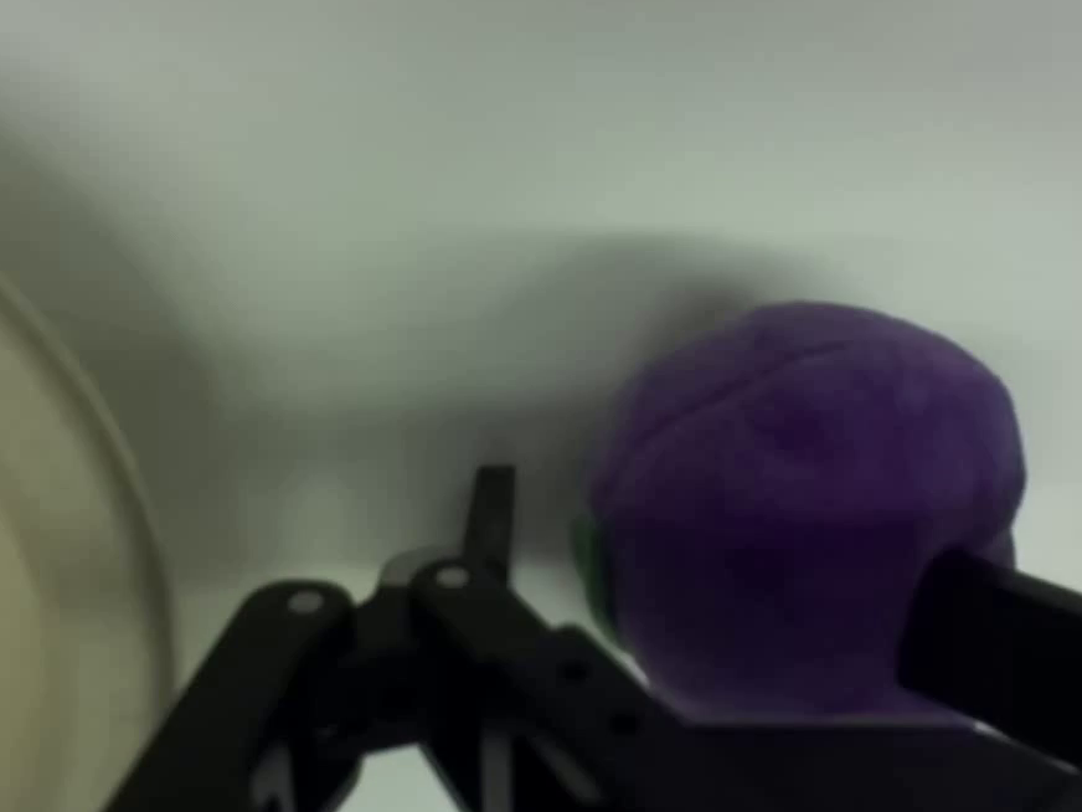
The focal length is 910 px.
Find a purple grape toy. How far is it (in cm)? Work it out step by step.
Pixel: (817, 447)
Edges: (591, 484), (1011, 552)
Apparent size = √((1011 - 591)² + (552 - 484)²) = 425 px
Real size ≈ 6.4 cm
Distance = focal length × real size / apparent size = 910 × 6.4 / 425 = 13.7 cm
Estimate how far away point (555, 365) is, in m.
0.164
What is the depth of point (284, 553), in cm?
16.0
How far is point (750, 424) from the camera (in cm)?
13.2
